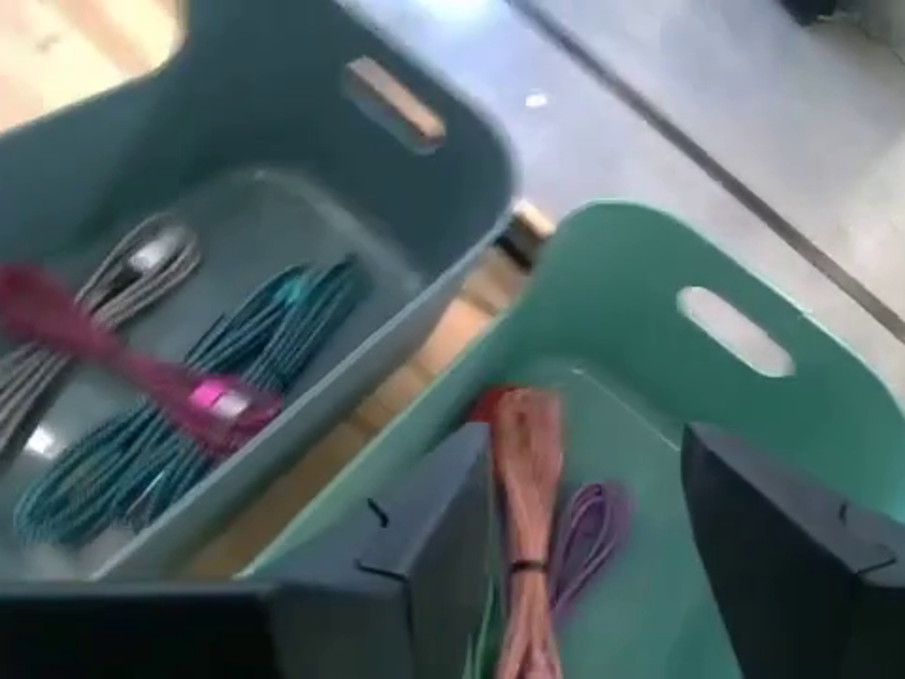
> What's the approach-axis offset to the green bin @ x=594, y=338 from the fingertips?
Approximately 8.5 in
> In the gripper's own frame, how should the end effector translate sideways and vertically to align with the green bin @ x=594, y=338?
Right: 0.8 in, then down: 2.4 in
